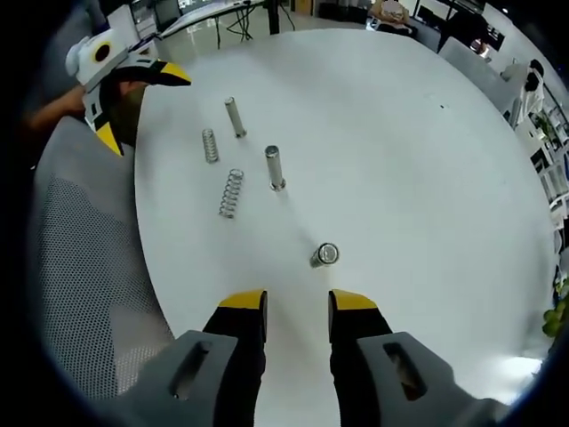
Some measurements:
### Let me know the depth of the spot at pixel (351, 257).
0.168 m

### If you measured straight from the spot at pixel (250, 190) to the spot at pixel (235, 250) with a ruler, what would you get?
0.064 m

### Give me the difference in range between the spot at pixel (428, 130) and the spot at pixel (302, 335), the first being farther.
0.091 m

